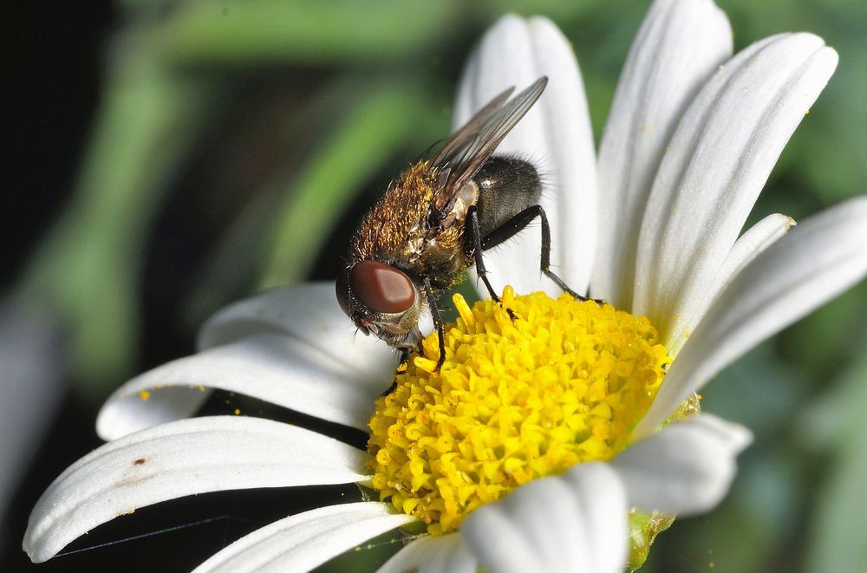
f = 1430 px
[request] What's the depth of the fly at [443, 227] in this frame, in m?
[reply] 0.045 metres.
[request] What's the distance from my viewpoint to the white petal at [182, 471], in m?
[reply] 0.043 metres.
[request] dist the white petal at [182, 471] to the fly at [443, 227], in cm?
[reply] 1.1 centimetres.
